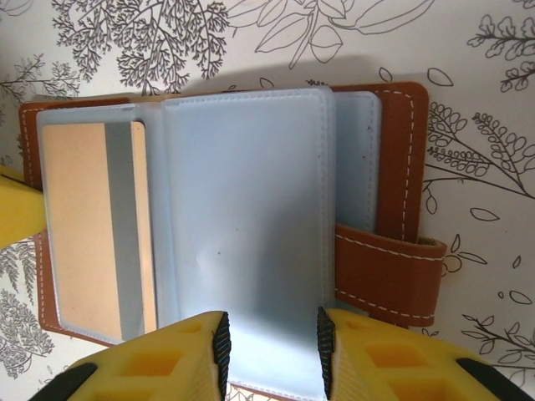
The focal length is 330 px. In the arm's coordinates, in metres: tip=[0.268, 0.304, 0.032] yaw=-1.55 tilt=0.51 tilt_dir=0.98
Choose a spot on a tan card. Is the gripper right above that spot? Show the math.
Tan card: at (79, 225)
Spot straight below the gripper: (281, 316)
Offset right in the picture ≈ -0.088 m
Offset up in the picture ≈ 0.020 m
Picture right, in the arm's axes = (cos(yaw), sin(yaw)) = (cos(-1.55), sin(-1.55)) = (0.021, -1.000)
Picture up, in the arm's axes = (-sin(yaw), cos(yaw)) = (1.000, 0.021)
Move = offset right * picture right + offset up * picture up = -0.088 * (0.021, -1.000) + 0.020 * (1.000, 0.021) = (0.018, 0.088) m
New position = tip + move = (0.268, 0.304) + (0.018, 0.088) = (0.286, 0.392) m
Distance to move = sqrt(0.018^2 + 0.088^2) = 0.090 m
Lined up (within 0.02 m)? 0.090 >= 0.02, so no
